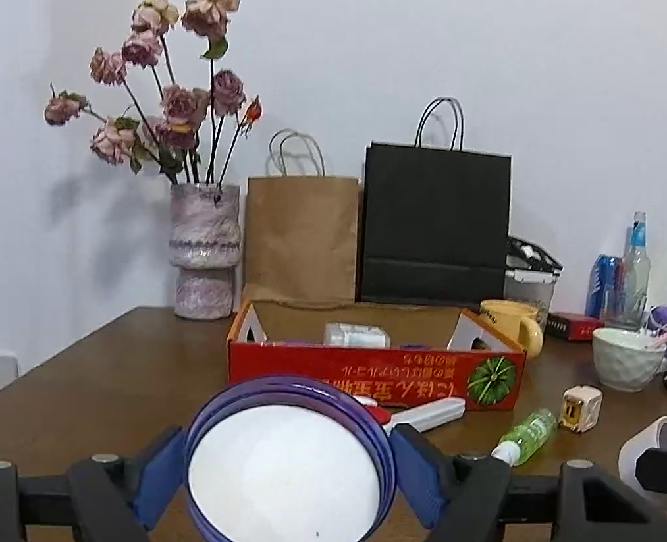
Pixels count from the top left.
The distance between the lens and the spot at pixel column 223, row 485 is 0.134 metres.
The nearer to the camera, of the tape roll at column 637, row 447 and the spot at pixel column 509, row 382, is the tape roll at column 637, row 447.
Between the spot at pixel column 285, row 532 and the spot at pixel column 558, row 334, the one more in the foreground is the spot at pixel column 285, row 532.
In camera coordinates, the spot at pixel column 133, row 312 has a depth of 0.868 metres.
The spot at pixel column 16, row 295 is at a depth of 0.960 metres.
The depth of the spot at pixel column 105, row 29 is 0.882 metres.
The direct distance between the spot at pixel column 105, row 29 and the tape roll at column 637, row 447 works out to 1.110 metres.
